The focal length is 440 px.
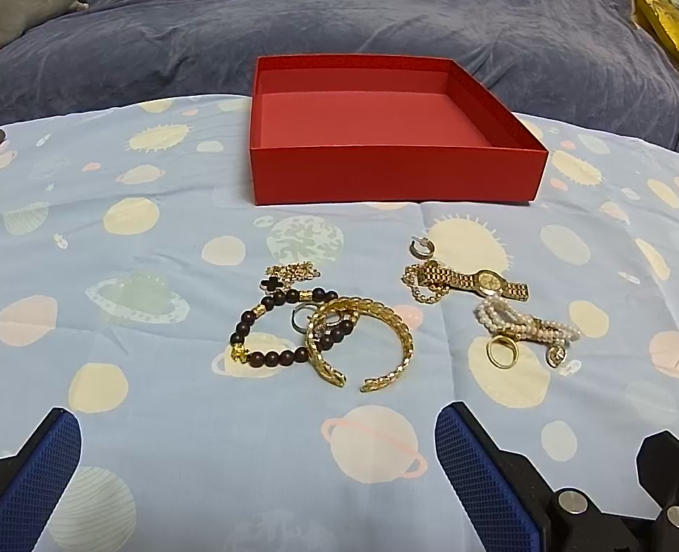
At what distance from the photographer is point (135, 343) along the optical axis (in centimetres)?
22.8

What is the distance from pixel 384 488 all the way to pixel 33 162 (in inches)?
17.52

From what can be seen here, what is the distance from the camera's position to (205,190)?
0.340 metres

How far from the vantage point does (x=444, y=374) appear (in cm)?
23.2

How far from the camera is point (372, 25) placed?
0.830m

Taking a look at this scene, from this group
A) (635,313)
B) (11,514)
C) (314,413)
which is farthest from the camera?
(635,313)

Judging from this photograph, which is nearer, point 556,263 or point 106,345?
point 106,345

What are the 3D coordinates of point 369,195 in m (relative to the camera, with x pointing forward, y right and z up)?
(0.334, 0.024, 0.061)

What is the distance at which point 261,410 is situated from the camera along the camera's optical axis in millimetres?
208

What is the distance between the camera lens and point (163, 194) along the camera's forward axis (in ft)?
1.089

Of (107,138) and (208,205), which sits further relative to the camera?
(107,138)

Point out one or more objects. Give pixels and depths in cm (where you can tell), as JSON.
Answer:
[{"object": "dark beaded bracelet", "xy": [269, 338]}, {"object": "open gold cuff bangle", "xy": [383, 342]}, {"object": "shallow square red cardboard box", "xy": [393, 168], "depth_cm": 32.0}, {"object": "fine gold chain", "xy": [294, 274]}, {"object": "small silver ring", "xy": [299, 318]}]

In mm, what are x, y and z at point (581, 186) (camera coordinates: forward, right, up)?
(395, 251, 91)

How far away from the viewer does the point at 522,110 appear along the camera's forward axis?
35.27 inches

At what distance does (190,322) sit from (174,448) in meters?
0.080

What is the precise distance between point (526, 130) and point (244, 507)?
1.171ft

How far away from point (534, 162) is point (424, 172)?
9.7cm

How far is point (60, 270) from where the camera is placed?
0.264 m
